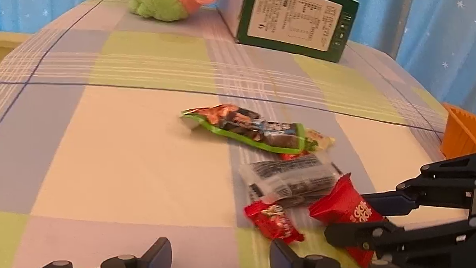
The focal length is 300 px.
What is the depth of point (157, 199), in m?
0.207
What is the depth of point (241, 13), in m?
0.420
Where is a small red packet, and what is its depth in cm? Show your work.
Pixel: (270, 218)
Edges: (255, 201), (291, 242)
Apparent size = sqrt((291 - 255)^2 + (242 - 201)^2) = 55 px
Actual size ≈ 3.7 cm
Distance from the camera = focal length * actual size / apparent size = 300 * 3.7 / 55 = 20.2 cm
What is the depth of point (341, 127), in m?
0.332
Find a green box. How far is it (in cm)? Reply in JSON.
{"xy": [266, 9], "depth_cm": 41.6}
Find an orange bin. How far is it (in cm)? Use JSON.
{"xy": [468, 134], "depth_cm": 28.4}
